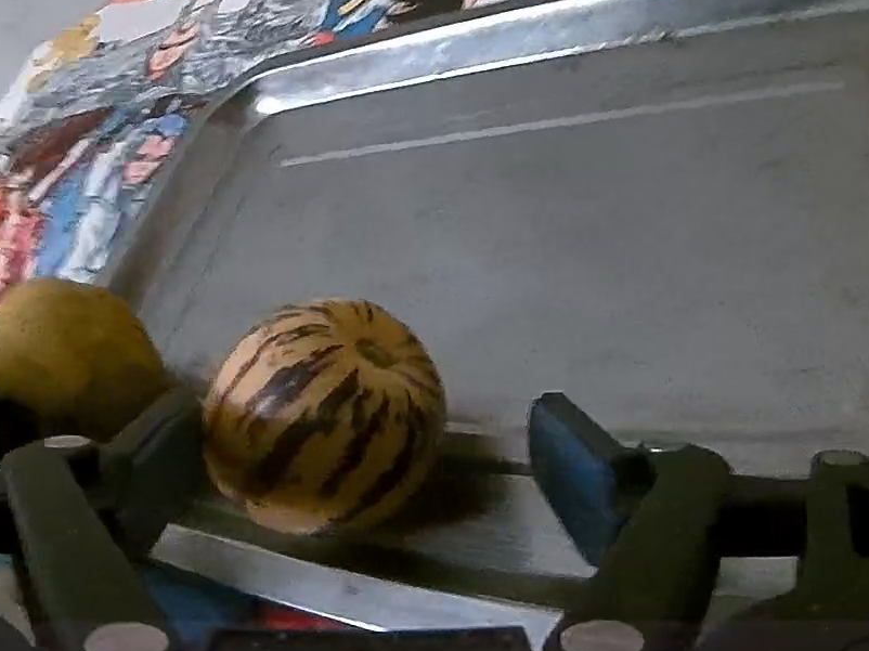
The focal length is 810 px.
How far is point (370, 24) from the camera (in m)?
0.35
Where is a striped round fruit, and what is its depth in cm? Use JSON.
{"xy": [323, 418], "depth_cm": 13.5}
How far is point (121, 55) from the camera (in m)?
0.46
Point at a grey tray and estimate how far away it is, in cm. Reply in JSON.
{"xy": [768, 208], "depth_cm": 18.1}
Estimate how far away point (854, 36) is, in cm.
19.5
